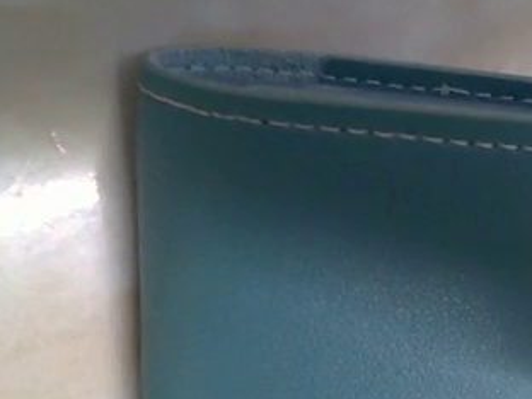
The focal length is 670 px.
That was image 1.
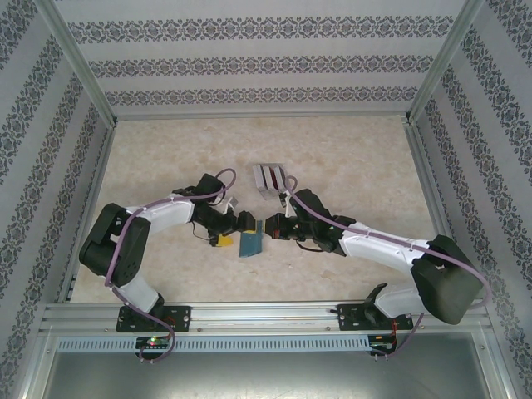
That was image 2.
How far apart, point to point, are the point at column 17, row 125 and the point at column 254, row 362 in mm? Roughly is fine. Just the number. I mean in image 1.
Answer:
45
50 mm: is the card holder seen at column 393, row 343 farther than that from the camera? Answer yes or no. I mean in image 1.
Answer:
Yes.
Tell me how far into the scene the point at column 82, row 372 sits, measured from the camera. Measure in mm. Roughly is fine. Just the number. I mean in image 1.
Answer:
104
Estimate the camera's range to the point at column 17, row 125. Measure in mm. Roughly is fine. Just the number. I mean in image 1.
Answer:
83
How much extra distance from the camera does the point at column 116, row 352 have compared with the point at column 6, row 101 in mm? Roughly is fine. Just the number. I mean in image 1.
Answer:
25
